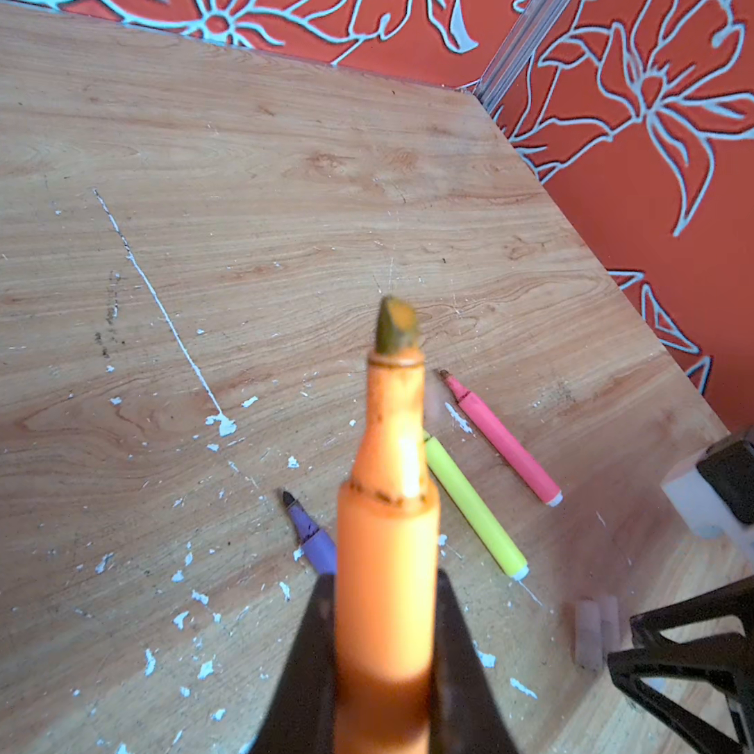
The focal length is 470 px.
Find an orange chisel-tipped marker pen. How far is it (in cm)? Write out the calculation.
Location: (385, 591)
Endpoints: (336, 529), (438, 532)
Apparent span = √((438 - 336)² + (532 - 529)²) = 102 px
Physical span ≈ 1.4 cm
Depth = focal length · physical span / apparent span = 470 · 1.4 / 102 = 6.5 cm
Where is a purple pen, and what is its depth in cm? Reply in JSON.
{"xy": [321, 550], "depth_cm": 24.5}
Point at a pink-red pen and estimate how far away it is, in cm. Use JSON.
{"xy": [520, 458], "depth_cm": 34.8}
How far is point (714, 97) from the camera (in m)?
0.567
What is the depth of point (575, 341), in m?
0.491
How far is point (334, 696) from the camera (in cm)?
7.1
